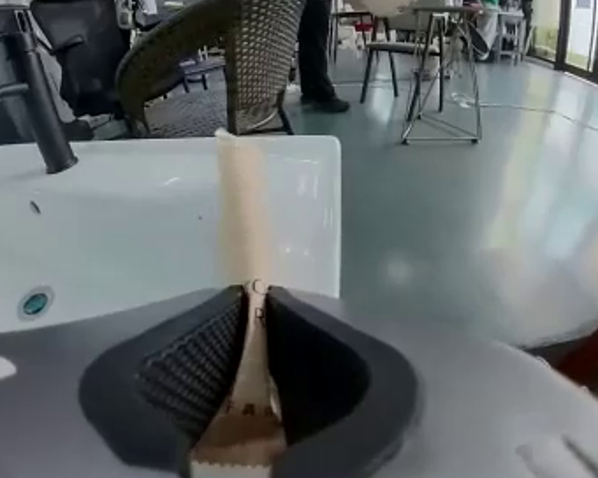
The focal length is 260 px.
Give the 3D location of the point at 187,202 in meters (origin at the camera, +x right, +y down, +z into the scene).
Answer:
(-0.090, -0.026, 0.203)

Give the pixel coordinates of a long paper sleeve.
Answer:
(240,195)

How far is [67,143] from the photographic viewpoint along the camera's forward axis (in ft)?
0.80

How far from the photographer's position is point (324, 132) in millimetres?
1378

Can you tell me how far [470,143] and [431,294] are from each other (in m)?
0.98

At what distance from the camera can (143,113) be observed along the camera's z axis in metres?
0.48

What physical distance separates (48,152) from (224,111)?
0.52 m

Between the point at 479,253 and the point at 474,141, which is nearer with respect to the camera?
the point at 479,253

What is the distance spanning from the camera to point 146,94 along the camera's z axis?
427 mm

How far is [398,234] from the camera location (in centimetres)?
83.6

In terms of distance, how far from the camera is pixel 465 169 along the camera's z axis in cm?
106.0

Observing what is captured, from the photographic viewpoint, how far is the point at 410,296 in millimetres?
687

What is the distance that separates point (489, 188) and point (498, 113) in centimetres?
103.7

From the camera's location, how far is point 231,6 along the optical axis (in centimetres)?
31.7

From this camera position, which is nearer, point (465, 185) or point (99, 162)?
point (99, 162)

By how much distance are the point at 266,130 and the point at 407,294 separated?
1.826 ft

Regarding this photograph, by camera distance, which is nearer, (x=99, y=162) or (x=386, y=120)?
(x=99, y=162)

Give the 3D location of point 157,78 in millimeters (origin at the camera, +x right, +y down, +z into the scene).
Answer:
(-271, -296, 397)
